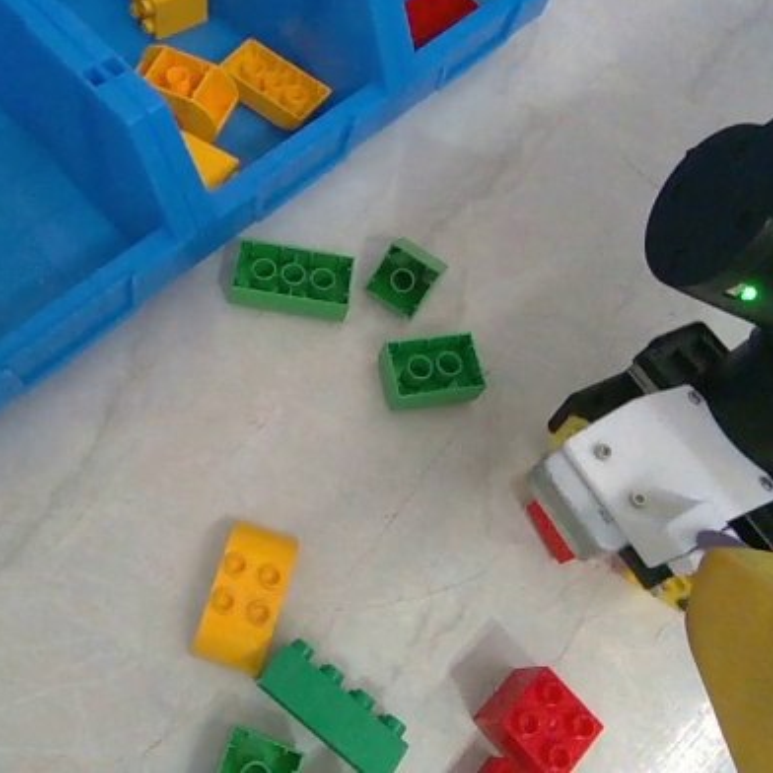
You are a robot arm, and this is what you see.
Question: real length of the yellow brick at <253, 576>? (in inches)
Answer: Physically, the yellow brick at <253, 576> is about 2.3 inches in length.

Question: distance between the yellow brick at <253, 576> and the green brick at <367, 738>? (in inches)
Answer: The Euclidean distance from the yellow brick at <253, 576> to the green brick at <367, 738> measures 3.2 inches.

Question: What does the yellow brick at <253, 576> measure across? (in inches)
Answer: The breadth of the yellow brick at <253, 576> is about 1.2 inches.

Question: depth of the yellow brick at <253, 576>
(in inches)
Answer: Judging by eye, the yellow brick at <253, 576> is 13.6 inches from the camera.

